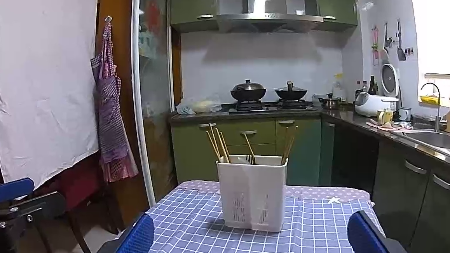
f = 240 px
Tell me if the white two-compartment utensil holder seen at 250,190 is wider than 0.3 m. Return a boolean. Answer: False
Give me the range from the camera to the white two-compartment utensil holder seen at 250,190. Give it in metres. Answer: 0.49 m
